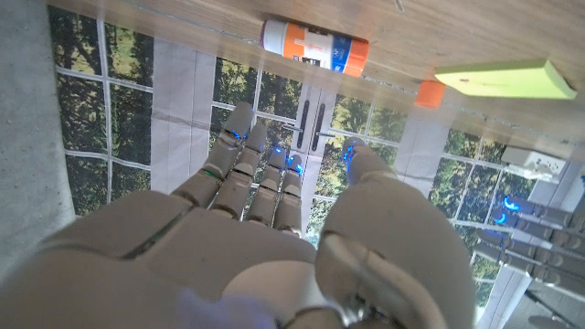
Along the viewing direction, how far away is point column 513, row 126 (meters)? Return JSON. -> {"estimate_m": 0.359}
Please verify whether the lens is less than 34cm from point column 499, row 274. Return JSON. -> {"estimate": false}
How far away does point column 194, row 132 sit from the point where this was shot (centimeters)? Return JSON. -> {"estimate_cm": 55.6}
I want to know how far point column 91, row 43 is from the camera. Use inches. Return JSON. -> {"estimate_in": 19.0}
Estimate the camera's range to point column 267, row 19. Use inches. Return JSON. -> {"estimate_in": 7.6}
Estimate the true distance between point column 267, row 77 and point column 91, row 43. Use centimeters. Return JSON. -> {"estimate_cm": 41.3}
